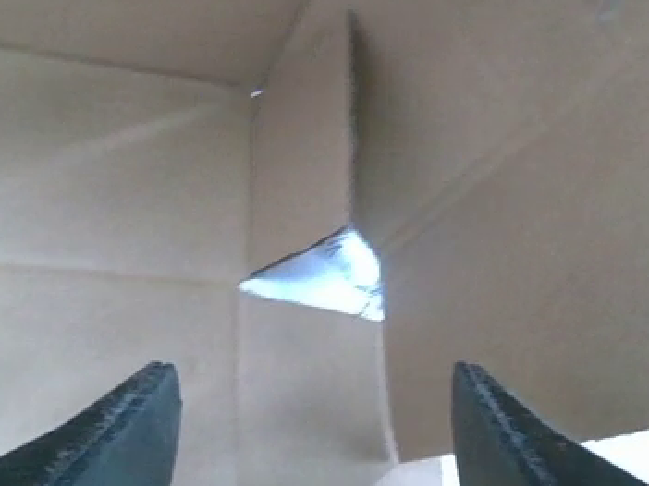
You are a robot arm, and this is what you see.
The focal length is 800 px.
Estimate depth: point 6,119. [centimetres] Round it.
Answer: 22 cm
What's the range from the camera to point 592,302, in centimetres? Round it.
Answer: 15 cm
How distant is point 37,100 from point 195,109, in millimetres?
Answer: 44 mm
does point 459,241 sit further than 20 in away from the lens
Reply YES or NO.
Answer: NO
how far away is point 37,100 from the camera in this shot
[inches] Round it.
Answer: 9 in
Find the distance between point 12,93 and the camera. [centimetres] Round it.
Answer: 22 cm
